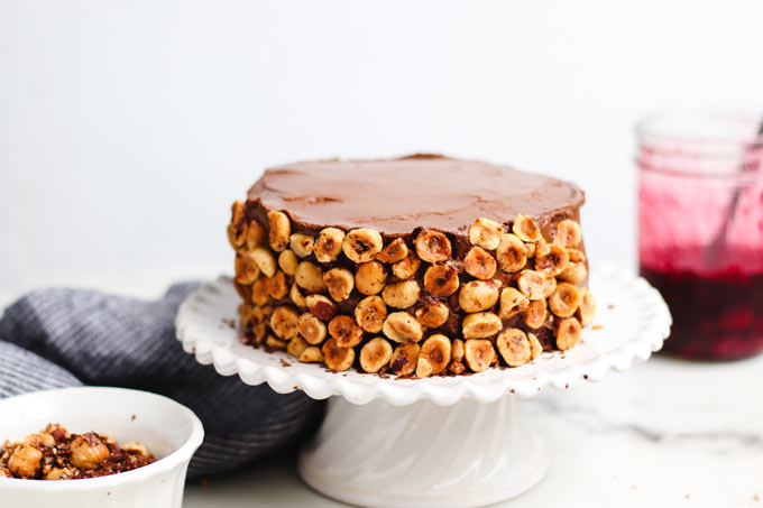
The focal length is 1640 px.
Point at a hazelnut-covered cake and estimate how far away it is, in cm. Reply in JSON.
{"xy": [410, 264], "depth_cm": 73.7}
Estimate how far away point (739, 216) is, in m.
0.937
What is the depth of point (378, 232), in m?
0.737
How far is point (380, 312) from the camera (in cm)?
74.5
